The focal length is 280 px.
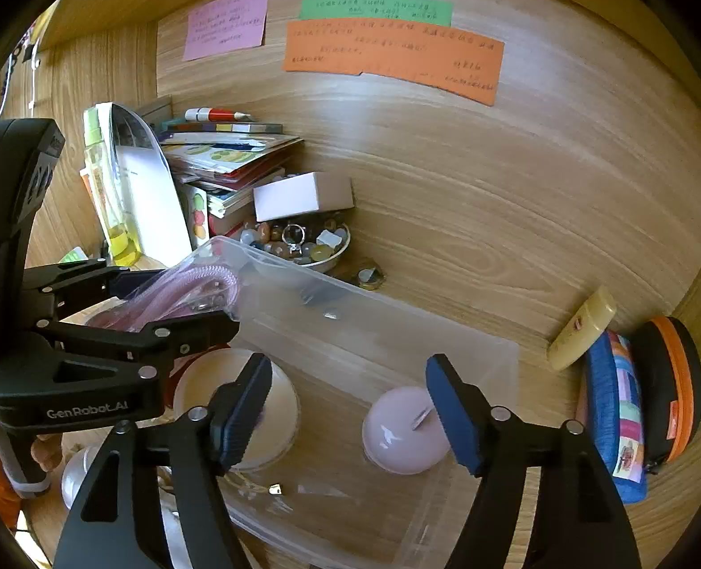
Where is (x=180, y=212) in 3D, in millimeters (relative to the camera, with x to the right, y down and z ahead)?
(-160, -69, 217)

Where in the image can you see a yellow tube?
(584, 328)

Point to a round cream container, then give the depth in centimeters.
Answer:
[280,408], 12.8 centimeters

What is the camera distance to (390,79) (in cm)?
19.3

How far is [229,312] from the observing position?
13.1cm

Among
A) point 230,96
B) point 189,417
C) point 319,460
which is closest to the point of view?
point 189,417

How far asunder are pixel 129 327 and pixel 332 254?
0.18 metres

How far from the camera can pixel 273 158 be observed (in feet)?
0.81

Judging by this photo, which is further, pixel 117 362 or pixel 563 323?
pixel 563 323

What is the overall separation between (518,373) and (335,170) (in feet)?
0.94

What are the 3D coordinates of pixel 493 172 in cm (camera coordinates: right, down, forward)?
(12.8, -10.0, 20.7)

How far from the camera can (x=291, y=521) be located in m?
0.13

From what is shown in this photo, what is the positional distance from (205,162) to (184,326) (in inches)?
6.25

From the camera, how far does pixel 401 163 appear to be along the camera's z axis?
0.24m

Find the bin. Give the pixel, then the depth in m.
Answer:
[396,342], 0.206 m

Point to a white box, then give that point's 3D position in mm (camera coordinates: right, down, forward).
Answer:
(303, 197), at (-40, -73, 221)

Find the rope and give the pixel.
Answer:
(196, 284)

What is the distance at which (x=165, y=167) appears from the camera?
0.18 meters

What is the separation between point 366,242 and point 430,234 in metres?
0.07

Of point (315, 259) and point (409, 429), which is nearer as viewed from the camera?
point (409, 429)

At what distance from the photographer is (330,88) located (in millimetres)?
217

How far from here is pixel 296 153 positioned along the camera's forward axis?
27.4 centimetres
